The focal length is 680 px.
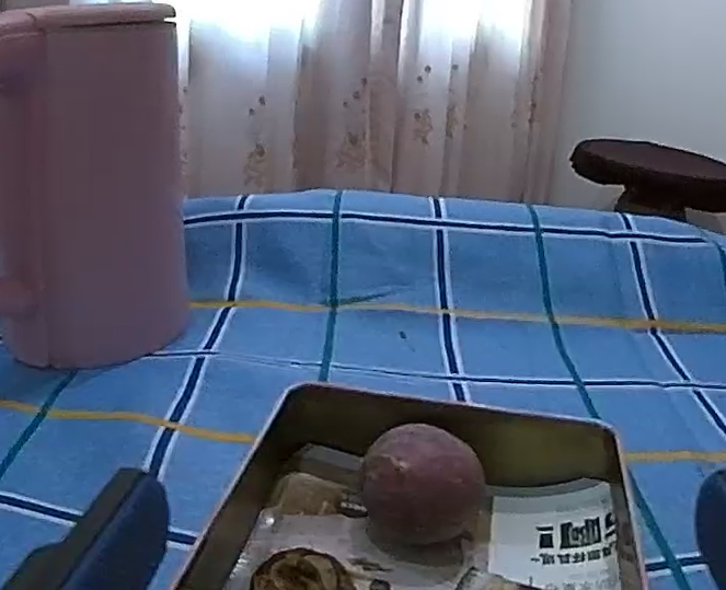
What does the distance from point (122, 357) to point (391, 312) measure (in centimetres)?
18.6

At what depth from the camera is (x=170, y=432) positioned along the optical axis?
327mm

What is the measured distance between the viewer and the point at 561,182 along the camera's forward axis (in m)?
2.597

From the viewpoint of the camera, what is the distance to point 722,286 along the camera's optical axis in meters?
0.474

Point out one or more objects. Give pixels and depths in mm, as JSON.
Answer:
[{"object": "purple round fruit", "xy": [424, 484], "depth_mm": 246}, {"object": "pink kettle", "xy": [65, 186], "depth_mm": 351}]

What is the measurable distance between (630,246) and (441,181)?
4.829 ft

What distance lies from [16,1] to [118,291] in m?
0.712

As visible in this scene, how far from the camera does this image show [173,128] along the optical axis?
39.9cm

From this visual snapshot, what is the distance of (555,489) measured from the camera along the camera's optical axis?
0.295m

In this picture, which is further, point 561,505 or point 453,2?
point 453,2

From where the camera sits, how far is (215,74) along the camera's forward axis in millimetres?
1233

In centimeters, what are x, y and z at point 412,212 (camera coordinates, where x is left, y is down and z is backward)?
(-3.8, -6.3, -51.4)

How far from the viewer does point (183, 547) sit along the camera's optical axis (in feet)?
0.839

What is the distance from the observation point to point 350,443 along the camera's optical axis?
0.308 metres

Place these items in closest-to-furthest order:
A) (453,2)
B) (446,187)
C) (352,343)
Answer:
(352,343) → (453,2) → (446,187)

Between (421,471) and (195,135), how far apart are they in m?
1.124

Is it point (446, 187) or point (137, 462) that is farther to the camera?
point (446, 187)

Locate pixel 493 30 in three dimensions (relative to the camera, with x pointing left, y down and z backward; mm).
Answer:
(-420, -881, -2070)
